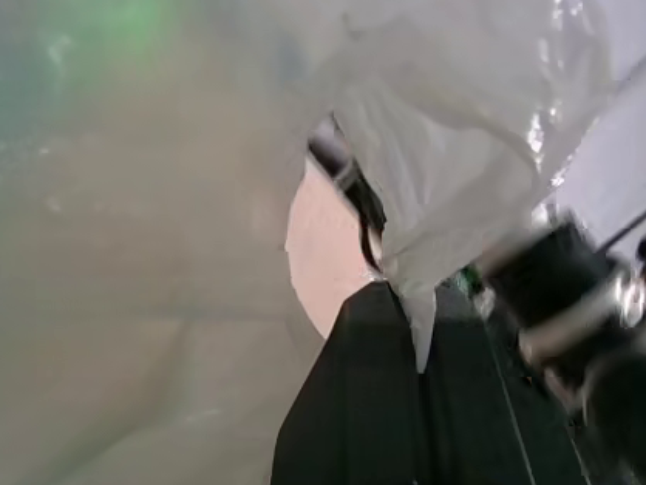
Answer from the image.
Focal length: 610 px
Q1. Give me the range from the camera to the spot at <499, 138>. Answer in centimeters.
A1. approx. 8.5 centimeters

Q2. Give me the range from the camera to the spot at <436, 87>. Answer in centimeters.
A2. approx. 9.0 centimeters

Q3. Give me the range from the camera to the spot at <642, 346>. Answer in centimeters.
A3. approx. 25.1 centimeters

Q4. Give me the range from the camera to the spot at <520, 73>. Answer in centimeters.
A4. approx. 9.0 centimeters

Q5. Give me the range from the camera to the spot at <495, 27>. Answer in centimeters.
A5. approx. 9.4 centimeters

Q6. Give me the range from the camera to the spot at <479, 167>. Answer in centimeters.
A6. approx. 8.4 centimeters

